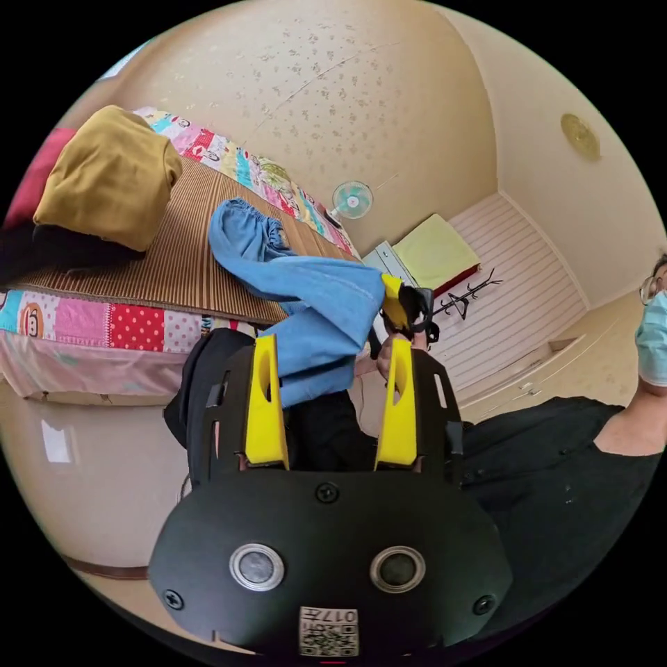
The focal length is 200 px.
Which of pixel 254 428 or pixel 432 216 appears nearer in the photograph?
pixel 254 428

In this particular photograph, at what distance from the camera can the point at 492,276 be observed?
2.19 metres

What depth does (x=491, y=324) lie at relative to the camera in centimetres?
219.9

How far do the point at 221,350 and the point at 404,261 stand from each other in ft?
9.05

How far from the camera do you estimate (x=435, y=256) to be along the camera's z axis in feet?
7.66

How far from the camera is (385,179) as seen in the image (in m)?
1.68

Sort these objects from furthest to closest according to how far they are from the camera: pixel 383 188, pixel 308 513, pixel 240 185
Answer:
pixel 383 188
pixel 240 185
pixel 308 513

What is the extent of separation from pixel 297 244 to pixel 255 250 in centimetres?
39.3

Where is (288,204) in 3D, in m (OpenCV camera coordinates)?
(-0.327, -0.895, 1.096)

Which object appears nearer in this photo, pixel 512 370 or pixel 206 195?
pixel 206 195

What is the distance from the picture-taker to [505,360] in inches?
82.12

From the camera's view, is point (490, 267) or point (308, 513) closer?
point (308, 513)

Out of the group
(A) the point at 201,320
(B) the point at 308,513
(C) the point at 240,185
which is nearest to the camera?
(B) the point at 308,513

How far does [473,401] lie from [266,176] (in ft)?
8.66

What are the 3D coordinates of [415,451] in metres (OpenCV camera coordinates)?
(0.028, 0.041, 0.061)

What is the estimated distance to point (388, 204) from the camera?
2015 millimetres

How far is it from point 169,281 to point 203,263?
0.379ft

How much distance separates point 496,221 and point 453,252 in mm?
1191

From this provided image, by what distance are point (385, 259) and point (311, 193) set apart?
136.6 centimetres

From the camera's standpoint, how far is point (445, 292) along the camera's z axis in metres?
2.49

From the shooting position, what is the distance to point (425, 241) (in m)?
2.40

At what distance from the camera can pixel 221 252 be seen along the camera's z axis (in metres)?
0.45

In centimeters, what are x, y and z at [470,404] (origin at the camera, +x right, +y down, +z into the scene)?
(128.1, 62.6, 157.7)
